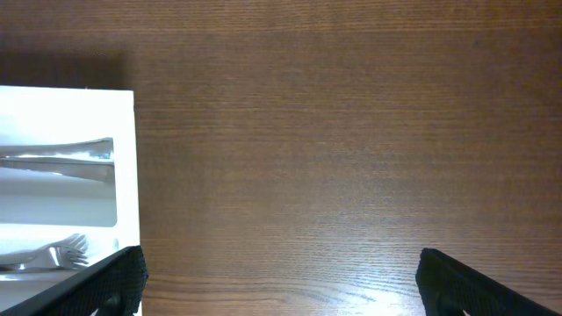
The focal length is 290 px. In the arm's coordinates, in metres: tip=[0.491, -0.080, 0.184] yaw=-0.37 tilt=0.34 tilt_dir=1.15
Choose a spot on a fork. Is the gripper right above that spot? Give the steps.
Fork: at (57, 257)
Going straight down, the gripper lands at: (275, 174)
Error right in the image ~ -0.222 m
Error up in the image ~ -0.087 m
Image right, in the arm's axes = (cos(yaw), sin(yaw)) = (cos(-0.37), sin(-0.37)) = (0.932, -0.362)
Image up, in the arm's axes = (-sin(yaw), cos(yaw)) = (0.362, 0.932)
Move = error right * image right + error up * image up = -0.222 * (0.932, -0.362) + (-0.087) * (0.362, 0.932) = (-0.238, -0.001) m
Goal = tip + move = (0.491, -0.080) + (-0.238, -0.001) = (0.253, -0.081) m
Distance to move = sqrt((-0.238)**2 + (-0.001)**2) = 0.238 m
Lined up (within 0.02 m)? 0.238 >= 0.02, so no
